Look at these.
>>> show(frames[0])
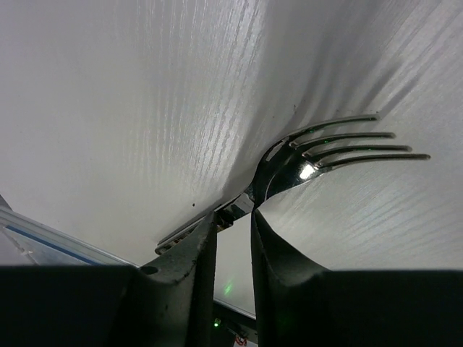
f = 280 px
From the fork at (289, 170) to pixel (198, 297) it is 0.063 m.
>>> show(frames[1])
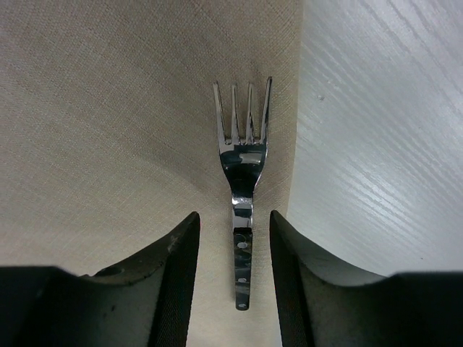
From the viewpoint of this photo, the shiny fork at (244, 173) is 0.138 m away.
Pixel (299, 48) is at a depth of 0.106 m.
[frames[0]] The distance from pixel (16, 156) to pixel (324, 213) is 0.211 m.
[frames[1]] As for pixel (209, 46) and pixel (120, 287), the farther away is pixel (209, 46).
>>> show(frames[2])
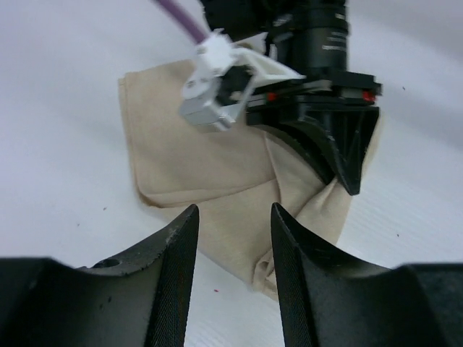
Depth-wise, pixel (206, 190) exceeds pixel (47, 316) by 0.252 m.
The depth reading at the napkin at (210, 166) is 0.300 m.
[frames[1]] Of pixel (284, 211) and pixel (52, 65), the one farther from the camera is pixel (284, 211).
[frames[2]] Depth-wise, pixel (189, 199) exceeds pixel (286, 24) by 0.070 m.
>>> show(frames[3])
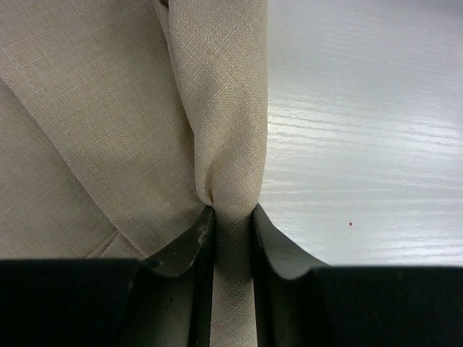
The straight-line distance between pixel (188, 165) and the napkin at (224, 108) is 0.036 m.
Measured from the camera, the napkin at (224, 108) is 0.131 m away.
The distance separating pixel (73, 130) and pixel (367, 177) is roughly 0.165 m.
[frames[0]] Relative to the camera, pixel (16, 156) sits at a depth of 0.200 m.
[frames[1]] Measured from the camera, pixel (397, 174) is 0.149 m away.
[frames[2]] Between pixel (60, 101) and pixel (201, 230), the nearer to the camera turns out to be pixel (201, 230).
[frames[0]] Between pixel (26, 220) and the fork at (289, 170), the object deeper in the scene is pixel (26, 220).
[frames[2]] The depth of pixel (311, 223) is 0.269 m.
